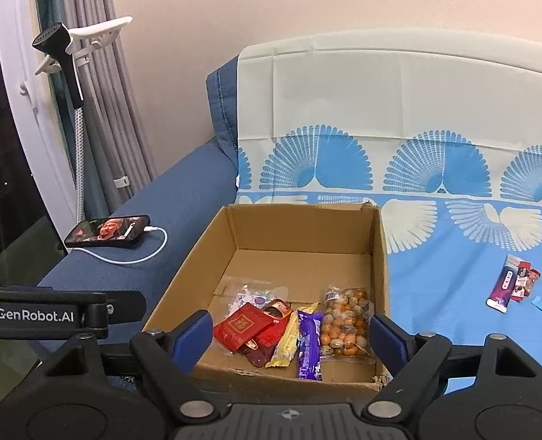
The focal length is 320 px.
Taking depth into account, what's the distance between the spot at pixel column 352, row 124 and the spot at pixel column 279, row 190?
235 mm
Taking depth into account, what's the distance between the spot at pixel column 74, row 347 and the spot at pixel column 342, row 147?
714 mm
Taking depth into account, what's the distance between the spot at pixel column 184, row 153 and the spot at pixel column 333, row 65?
666 mm
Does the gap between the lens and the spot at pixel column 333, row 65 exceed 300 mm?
yep
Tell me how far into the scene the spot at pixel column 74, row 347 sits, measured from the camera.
77 mm
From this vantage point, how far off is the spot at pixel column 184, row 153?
1151 mm
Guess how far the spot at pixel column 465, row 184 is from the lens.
651 mm
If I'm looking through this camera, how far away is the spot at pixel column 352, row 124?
711 mm
